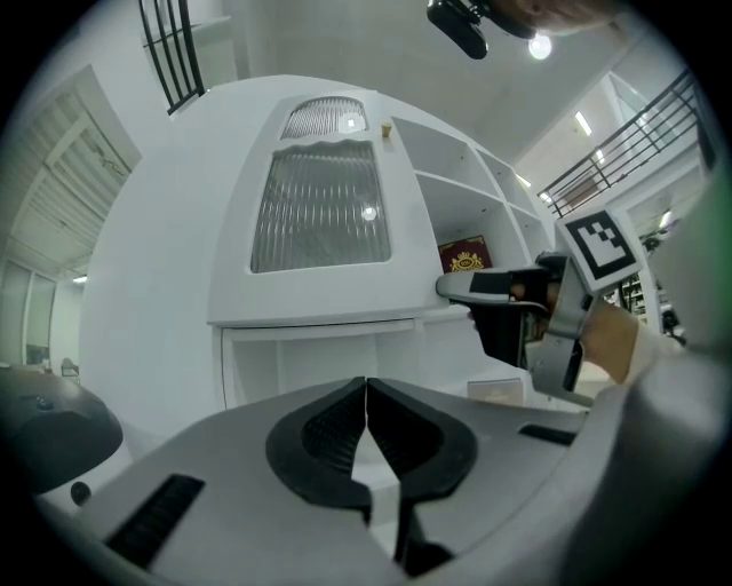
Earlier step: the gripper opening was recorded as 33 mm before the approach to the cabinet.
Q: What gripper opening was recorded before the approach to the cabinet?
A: The recorded gripper opening was 33 mm.
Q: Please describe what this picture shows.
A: The picture is a fisheye view from a gripper facing a white cabinet with a ribbed glass panel and open shelves, with a second gripper device bearing a black-and-white marker on the right and railings in the background.
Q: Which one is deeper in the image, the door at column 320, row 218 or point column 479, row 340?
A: point column 479, row 340
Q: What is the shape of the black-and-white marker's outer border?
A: The marker's outer border is square.
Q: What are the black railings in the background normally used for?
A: They are normally used to keep people from falling off a raised level.
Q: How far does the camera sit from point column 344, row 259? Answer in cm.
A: 22.2
